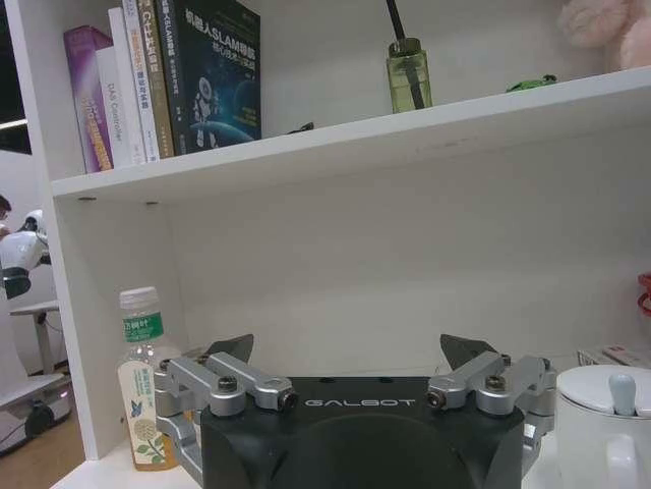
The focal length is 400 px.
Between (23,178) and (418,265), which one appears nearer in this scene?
(418,265)

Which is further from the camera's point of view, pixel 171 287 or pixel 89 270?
pixel 171 287

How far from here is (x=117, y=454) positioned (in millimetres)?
492

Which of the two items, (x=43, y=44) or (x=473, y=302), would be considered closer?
(x=43, y=44)

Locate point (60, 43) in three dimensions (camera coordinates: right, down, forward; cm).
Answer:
(-34.8, -26.8, 51.5)

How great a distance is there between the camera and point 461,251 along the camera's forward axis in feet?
2.033

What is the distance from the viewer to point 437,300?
631 mm

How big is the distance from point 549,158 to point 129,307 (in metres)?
0.600

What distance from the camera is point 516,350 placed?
2.015 ft

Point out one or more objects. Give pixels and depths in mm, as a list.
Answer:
- mug (606, 408): 270 mm
- bottle (145, 391): 436 mm

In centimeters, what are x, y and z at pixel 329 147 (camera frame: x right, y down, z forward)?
(0.1, -10.8, 42.2)

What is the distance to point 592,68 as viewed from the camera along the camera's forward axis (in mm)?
569

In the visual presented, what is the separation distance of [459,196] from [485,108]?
0.800 ft

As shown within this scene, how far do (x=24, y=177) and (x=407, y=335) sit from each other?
175.21 inches

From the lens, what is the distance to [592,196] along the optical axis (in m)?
0.581

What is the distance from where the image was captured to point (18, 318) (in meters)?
3.162

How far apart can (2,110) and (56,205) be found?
259.57 inches

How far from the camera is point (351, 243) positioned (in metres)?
0.649
